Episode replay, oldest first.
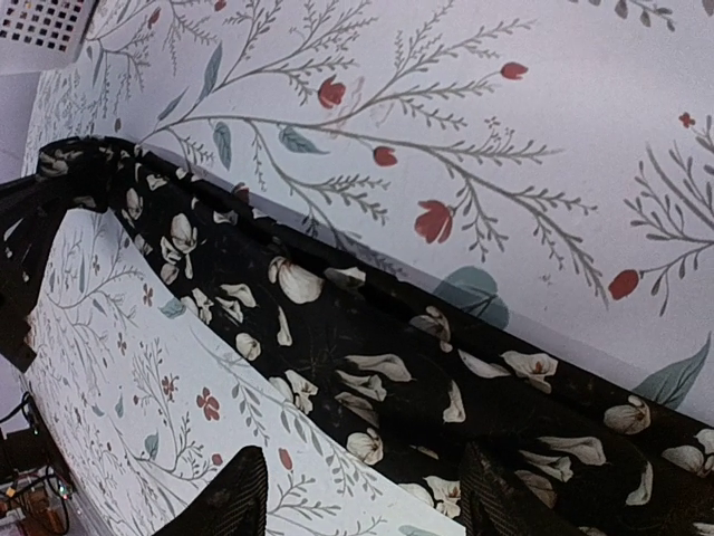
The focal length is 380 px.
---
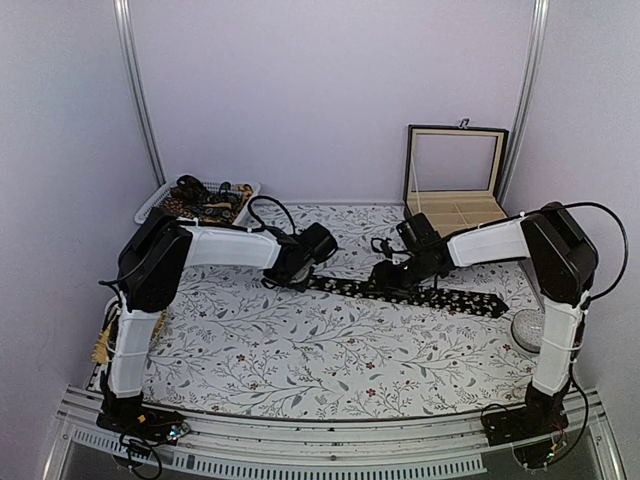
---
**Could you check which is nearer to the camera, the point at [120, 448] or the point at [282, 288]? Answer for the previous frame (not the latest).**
the point at [282, 288]

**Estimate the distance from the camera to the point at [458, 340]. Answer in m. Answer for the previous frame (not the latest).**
0.094 meters

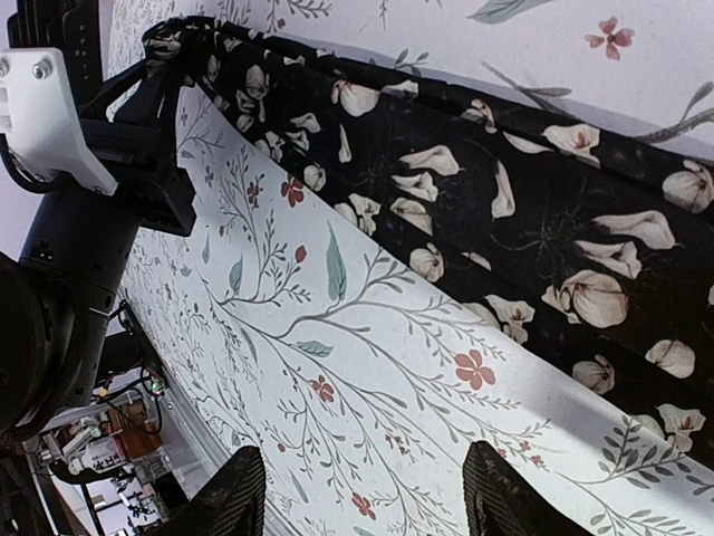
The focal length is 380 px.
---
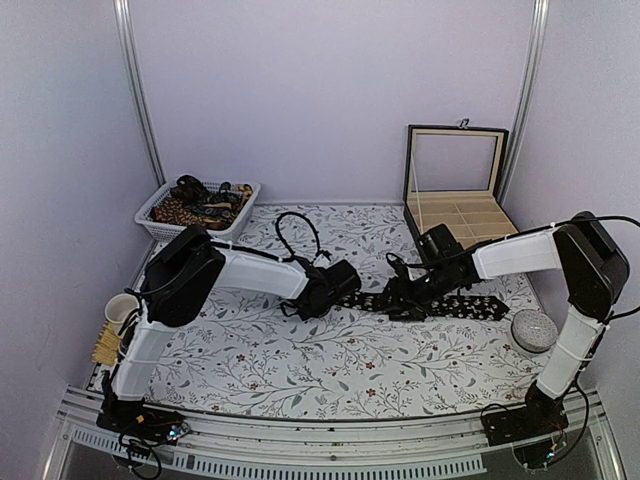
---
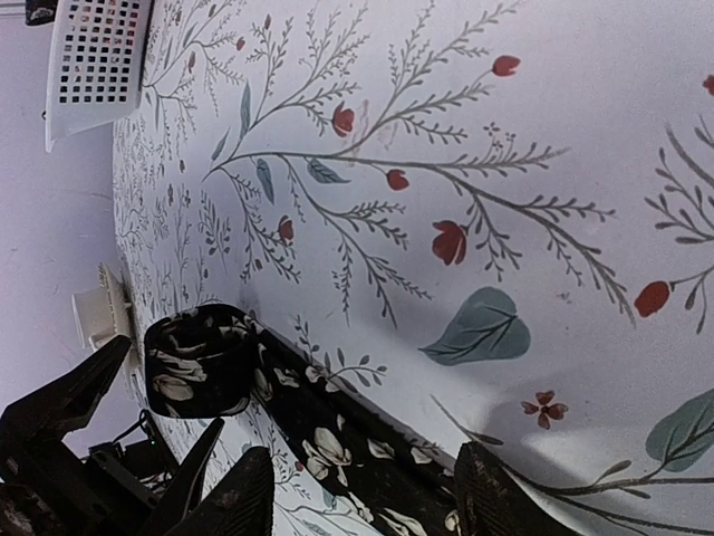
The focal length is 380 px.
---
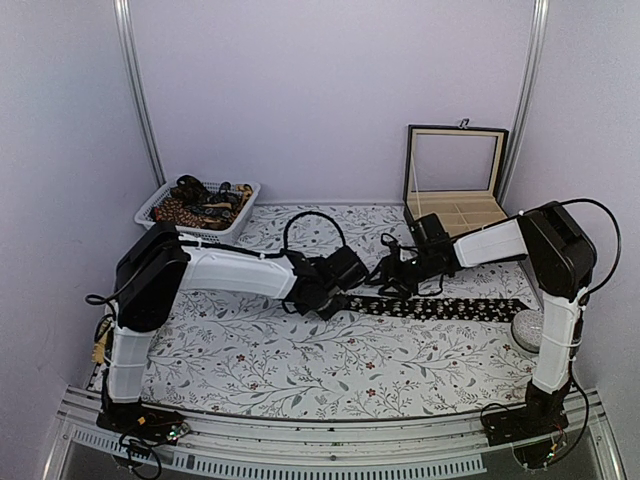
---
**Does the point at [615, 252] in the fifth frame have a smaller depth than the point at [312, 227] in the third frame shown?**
yes

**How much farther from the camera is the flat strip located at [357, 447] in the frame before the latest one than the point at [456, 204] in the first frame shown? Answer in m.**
0.026 meters

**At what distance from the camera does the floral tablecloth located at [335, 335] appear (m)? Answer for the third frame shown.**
0.162 meters

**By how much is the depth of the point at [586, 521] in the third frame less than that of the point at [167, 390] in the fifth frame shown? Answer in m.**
0.066 meters

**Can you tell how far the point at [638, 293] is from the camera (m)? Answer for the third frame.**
0.068 meters

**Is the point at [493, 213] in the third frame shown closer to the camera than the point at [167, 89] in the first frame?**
yes

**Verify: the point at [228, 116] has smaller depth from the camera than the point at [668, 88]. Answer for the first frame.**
no

